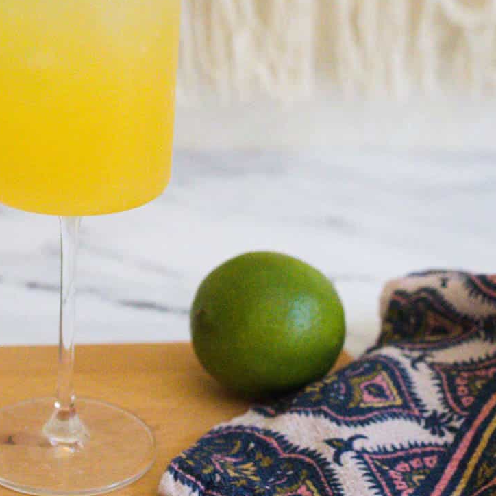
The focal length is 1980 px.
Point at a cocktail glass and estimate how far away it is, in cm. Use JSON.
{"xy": [73, 142], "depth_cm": 70.7}
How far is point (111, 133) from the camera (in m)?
0.710
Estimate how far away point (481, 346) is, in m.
0.807
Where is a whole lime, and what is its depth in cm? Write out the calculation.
Position in the image: (267, 323)
Endpoints: (190, 322), (344, 325)
Size in pixels = √((344 − 190)² + (325 − 322)²) = 154 px
Real size ≈ 6.0 cm
Distance = focal length × real size ÷ size in pixels = 1980 × 6.0 ÷ 154 = 77.1 cm
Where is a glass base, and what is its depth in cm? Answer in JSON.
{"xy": [61, 462], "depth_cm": 74.2}
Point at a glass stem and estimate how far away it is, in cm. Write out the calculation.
Position in the image: (64, 392)
Endpoints: (64, 444), (68, 217)
Size in pixels = √((68 − 64)² + (444 − 217)²) = 227 px
Real size ≈ 8.7 cm
Distance = focal length × real size ÷ size in pixels = 1980 × 8.7 ÷ 227 = 75.9 cm
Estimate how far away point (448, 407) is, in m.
0.767
